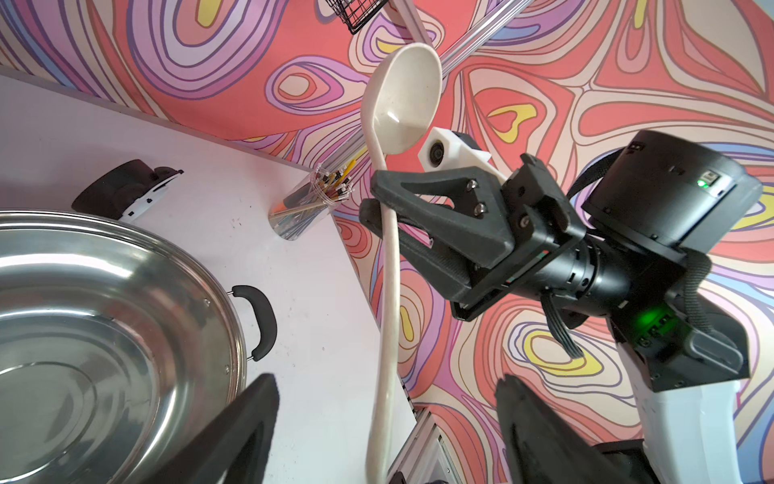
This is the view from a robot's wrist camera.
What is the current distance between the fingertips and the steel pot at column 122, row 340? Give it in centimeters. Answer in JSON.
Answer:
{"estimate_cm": 38.1}
